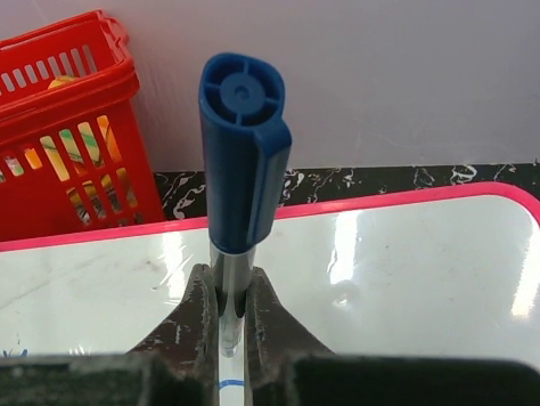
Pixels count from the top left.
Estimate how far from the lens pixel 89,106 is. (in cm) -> Approximately 32.9 cm.
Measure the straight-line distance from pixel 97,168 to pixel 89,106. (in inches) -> Approximately 2.3 in.
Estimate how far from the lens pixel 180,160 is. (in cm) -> Approximately 66.8 cm.
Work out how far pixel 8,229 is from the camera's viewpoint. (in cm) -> Approximately 36.3 cm.
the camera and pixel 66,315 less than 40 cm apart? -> Yes.
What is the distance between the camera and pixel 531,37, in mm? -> Approximately 453 mm.
